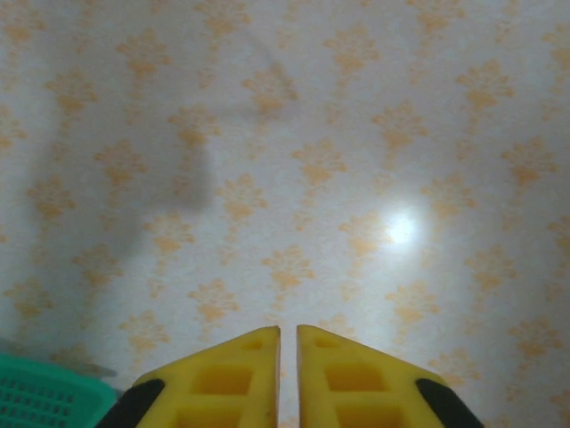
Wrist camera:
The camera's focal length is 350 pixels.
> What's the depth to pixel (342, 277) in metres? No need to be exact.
0.39
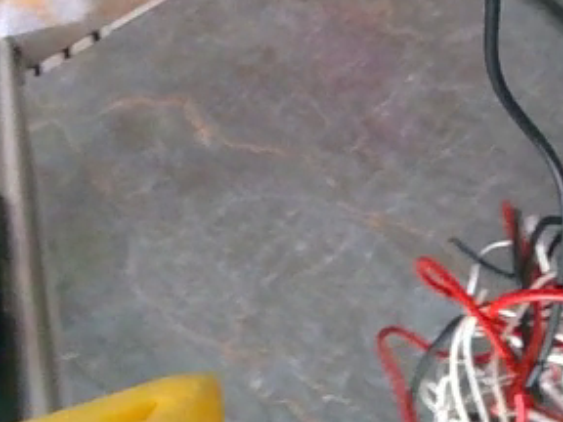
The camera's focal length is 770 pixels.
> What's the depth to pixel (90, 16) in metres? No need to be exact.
0.74
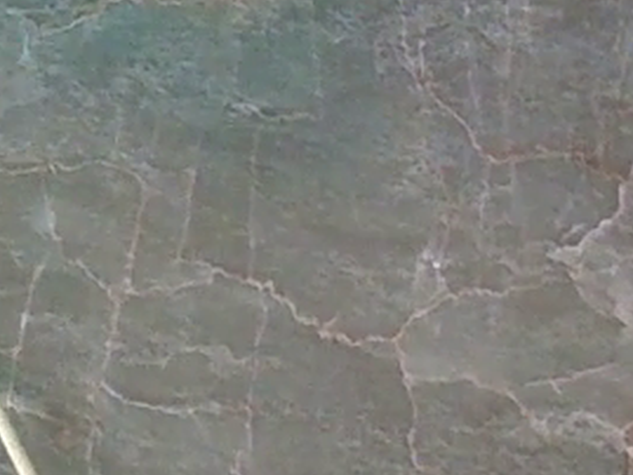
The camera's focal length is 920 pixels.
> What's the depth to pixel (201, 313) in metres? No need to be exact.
0.13
